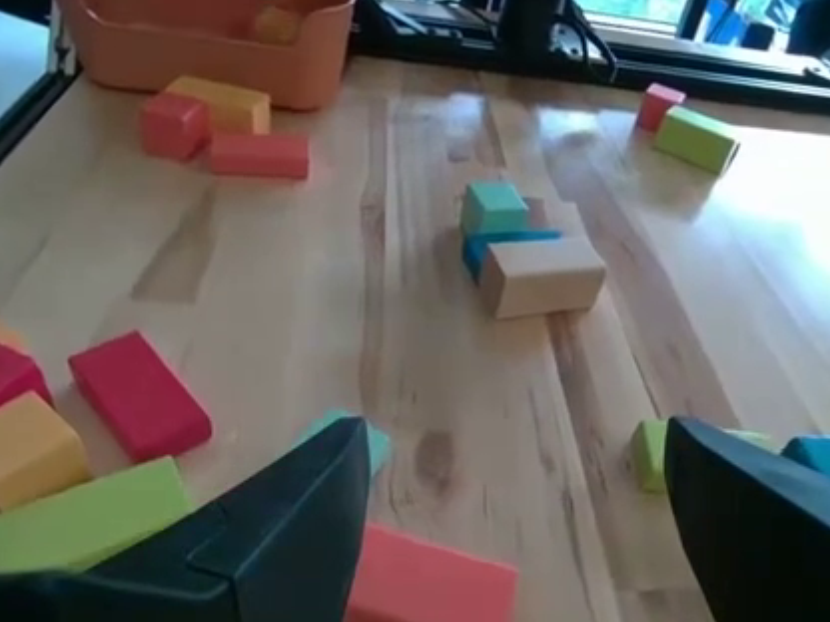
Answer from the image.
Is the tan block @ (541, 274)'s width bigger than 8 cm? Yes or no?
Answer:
no
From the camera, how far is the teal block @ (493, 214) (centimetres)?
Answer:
37.3
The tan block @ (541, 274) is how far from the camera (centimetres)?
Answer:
33.6
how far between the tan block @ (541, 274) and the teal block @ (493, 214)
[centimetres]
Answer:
5.7
